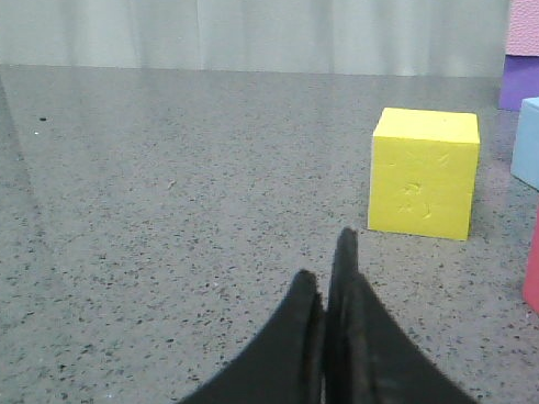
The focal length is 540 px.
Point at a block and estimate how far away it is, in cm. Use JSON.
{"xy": [424, 149], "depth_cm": 30.3}
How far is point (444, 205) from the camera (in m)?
0.31
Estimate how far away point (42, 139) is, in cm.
47.6
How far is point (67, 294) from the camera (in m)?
0.27
